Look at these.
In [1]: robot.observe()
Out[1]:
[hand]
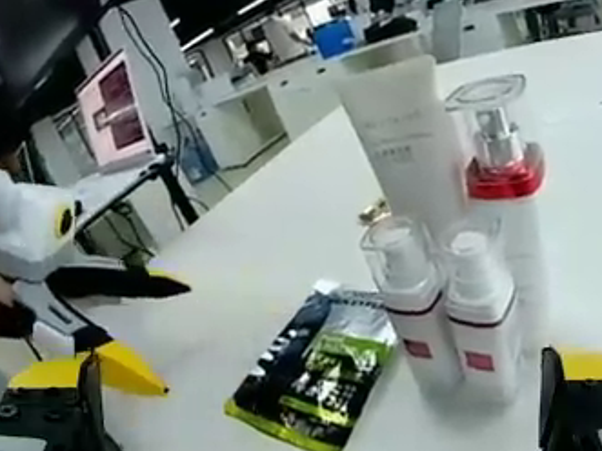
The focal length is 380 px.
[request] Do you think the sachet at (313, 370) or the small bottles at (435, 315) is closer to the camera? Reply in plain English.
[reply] The small bottles, by the look of it.
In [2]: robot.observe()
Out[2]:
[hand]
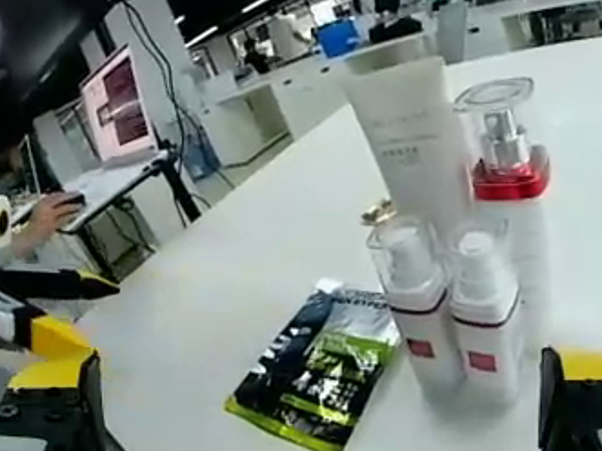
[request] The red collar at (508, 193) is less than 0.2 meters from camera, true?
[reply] Yes
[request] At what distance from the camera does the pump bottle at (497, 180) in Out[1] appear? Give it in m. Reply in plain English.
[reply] Its depth is about 0.160 meters.
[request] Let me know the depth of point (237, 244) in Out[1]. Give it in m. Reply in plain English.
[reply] Its depth is about 0.557 meters.
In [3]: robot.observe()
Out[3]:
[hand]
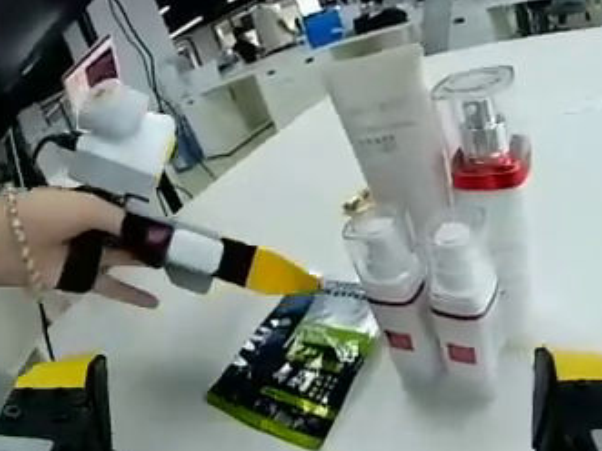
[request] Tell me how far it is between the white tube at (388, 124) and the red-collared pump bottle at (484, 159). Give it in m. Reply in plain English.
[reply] 0.054 meters
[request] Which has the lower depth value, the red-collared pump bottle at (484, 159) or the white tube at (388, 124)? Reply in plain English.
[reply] Looks like the red-collared pump bottle.
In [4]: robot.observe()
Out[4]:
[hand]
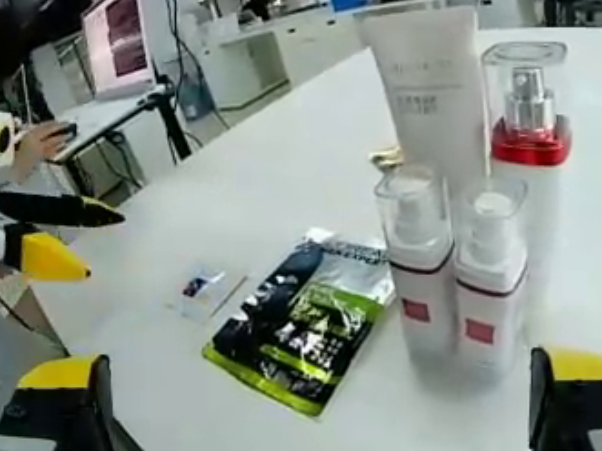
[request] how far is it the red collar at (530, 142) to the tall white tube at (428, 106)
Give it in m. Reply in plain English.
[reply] Best guess: 0.056 meters.
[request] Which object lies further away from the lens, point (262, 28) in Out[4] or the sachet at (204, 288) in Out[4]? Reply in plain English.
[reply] That would be point (262, 28) in Out[4].
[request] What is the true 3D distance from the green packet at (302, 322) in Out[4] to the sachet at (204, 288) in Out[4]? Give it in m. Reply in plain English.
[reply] ~0.121 meters
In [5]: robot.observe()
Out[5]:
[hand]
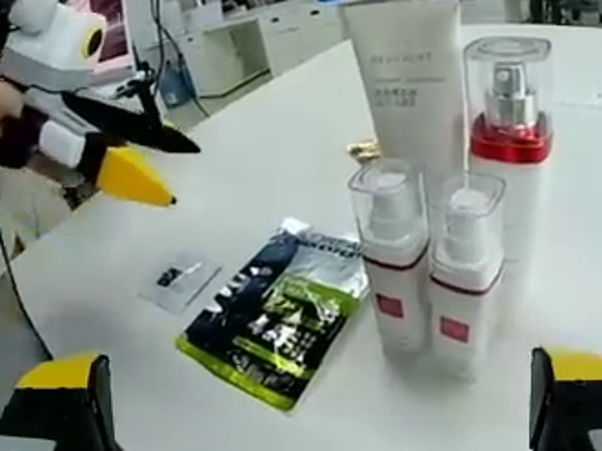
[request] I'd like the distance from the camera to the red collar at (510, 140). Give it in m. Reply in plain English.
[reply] Around 0.145 meters.
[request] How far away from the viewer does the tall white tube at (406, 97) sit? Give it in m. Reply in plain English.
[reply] Looks like 0.177 meters.
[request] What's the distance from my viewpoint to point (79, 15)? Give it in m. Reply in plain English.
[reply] 0.215 meters or so.
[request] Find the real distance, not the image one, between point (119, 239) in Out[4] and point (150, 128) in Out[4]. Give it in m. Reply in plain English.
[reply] Best guess: 1.794 meters.
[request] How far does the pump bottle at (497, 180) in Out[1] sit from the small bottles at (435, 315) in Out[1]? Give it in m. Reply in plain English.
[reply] 0.072 meters
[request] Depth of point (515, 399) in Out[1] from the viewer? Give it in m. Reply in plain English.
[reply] It's about 0.185 meters away.
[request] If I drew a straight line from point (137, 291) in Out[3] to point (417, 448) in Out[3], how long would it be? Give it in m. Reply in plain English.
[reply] Straight line: 0.222 meters.
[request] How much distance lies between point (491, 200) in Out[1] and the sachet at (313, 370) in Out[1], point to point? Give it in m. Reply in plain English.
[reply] My estimate is 0.186 meters.
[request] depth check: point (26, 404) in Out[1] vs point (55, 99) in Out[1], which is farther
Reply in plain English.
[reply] The farther one is point (55, 99) in Out[1].
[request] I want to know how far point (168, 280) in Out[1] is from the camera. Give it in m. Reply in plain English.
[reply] The depth is 0.342 meters.
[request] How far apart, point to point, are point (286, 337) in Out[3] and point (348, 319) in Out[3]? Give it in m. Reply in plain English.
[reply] 0.053 meters or so.
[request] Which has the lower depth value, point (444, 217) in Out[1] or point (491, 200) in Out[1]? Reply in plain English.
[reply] Point (491, 200) in Out[1], by the look of it.
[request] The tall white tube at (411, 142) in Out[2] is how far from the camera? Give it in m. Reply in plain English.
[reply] It's roughly 0.193 meters from the lens.
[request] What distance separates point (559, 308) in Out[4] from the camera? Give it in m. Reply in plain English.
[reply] 0.208 meters, roughly.
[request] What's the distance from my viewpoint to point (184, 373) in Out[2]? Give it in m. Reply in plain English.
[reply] It's roughly 0.343 meters from the lens.
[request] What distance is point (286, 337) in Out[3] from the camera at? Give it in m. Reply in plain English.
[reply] 0.307 meters from the camera.
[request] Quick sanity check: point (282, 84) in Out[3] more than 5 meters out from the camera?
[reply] No
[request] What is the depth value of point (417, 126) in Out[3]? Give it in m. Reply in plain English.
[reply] It's roughly 0.182 meters from the lens.
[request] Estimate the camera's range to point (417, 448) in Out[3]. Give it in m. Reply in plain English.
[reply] I'd say 0.187 meters.
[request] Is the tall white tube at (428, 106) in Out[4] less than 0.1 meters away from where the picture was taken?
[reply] No
